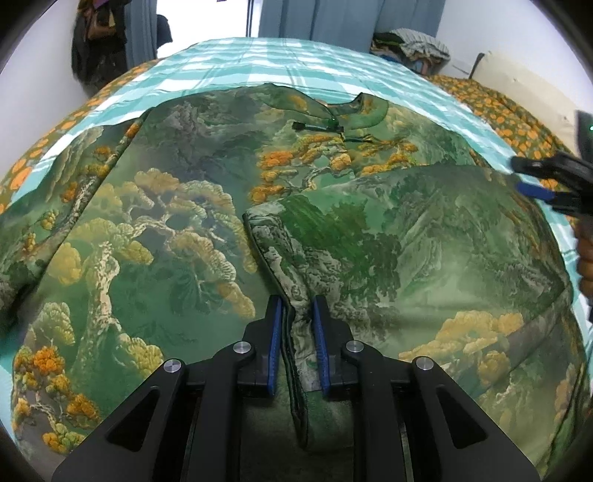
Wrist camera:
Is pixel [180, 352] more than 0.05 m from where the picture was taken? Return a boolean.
True

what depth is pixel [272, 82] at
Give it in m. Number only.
0.312

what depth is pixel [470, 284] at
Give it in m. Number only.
0.104

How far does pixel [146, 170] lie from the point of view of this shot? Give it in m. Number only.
0.125

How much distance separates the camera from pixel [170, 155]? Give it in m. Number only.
0.137

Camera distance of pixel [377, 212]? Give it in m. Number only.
0.126

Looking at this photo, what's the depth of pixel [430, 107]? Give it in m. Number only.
0.440

